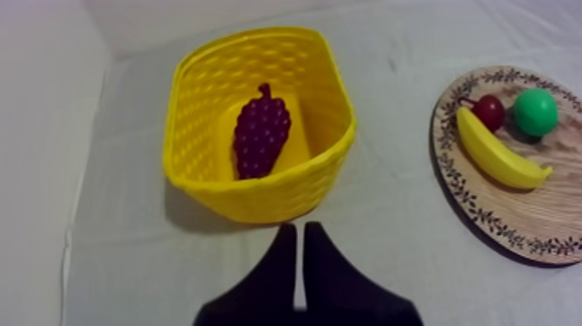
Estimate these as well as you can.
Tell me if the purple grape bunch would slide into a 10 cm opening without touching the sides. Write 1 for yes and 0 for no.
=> 1
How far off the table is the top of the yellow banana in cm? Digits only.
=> 4.0
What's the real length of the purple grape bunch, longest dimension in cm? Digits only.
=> 10.9
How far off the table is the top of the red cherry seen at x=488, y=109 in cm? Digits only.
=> 4.6
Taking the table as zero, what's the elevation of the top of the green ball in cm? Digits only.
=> 6.3
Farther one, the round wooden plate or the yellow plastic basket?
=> yellow plastic basket
